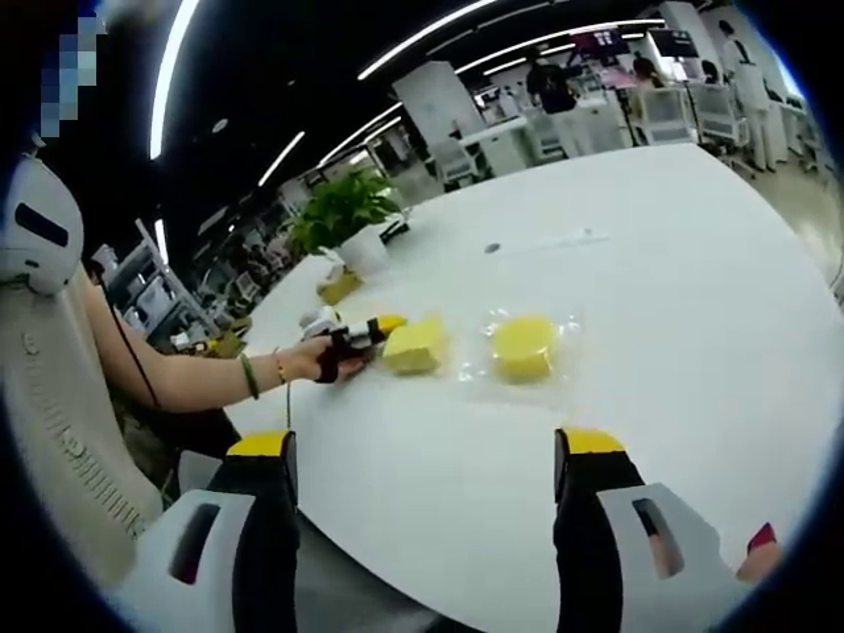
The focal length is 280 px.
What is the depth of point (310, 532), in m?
0.270
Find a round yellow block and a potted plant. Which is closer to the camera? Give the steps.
Round yellow block: at (525, 346), depth: about 29.9 cm
Potted plant: at (344, 218), depth: about 76.5 cm
Comparison: 29.9 < 76.5
Closer to the camera: round yellow block
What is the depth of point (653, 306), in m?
0.267
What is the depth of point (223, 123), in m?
2.069
